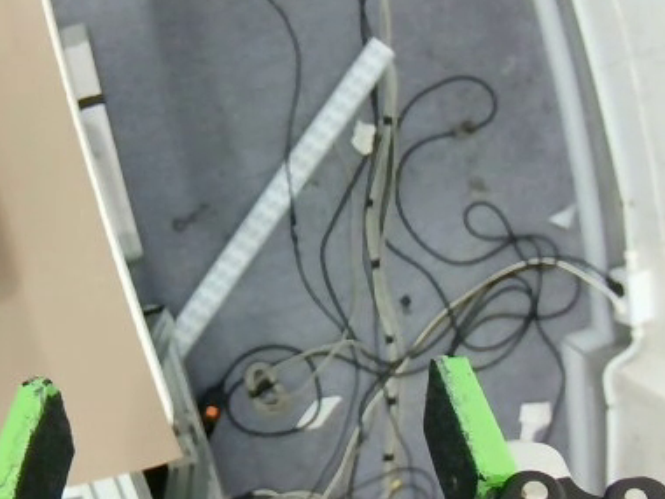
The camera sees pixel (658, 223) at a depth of 1276 millimeters.
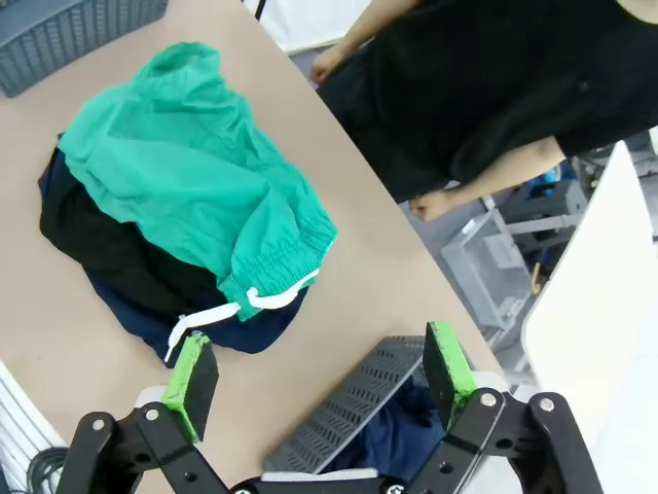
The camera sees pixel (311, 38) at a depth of 1489 millimeters.
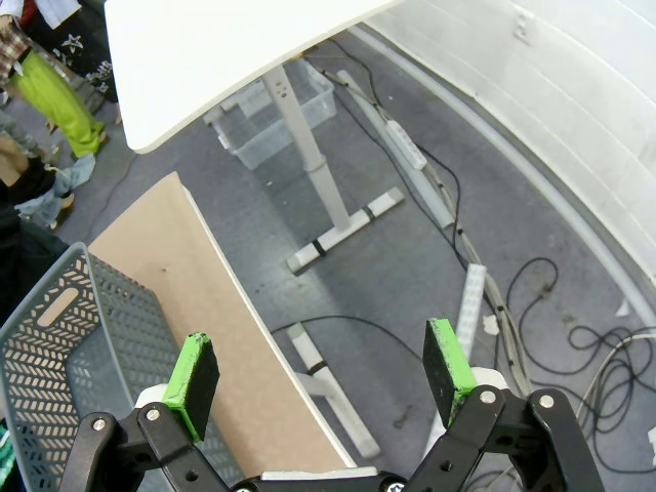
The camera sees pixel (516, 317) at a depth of 1129 millimeters.
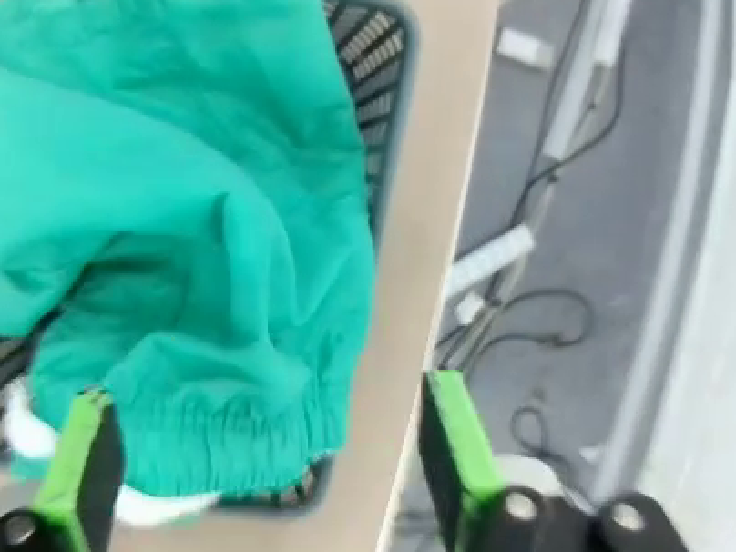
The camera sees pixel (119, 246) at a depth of 264 millimeters.
